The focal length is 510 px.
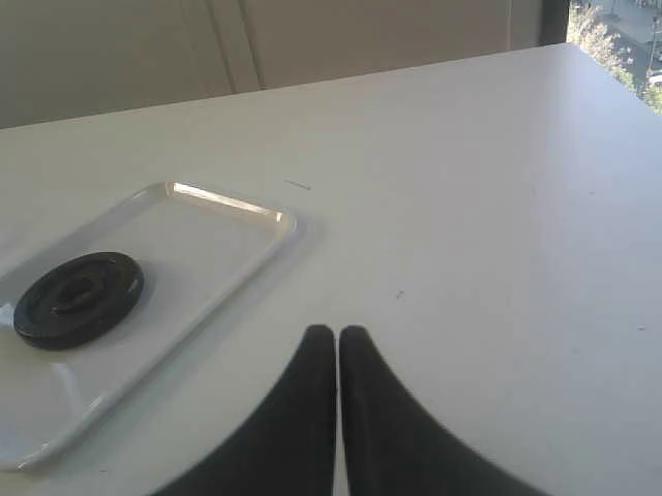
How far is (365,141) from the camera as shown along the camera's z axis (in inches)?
20.80

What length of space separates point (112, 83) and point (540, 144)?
0.664m

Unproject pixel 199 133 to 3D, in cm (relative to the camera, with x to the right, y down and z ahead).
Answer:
(-16.1, -11.6, 62.5)

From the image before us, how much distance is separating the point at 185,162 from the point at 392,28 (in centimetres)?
40.7

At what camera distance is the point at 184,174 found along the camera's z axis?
0.543m

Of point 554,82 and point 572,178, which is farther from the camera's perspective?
point 554,82

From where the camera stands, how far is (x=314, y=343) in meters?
0.109

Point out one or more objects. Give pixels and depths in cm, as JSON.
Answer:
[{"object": "white tray", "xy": [221, 233], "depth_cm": 43.7}, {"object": "black plate", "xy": [79, 300], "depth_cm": 37.1}]

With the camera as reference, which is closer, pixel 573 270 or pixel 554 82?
pixel 573 270

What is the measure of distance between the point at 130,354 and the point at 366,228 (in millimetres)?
192

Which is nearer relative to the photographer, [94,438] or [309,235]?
[94,438]

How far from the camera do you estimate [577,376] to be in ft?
0.872

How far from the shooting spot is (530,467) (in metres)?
0.233

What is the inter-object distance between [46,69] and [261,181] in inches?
20.62

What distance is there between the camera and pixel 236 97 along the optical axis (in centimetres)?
70.7

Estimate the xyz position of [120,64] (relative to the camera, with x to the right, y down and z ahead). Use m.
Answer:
(-0.328, -0.257, 0.805)

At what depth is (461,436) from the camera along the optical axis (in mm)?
250

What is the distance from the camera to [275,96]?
2.238ft
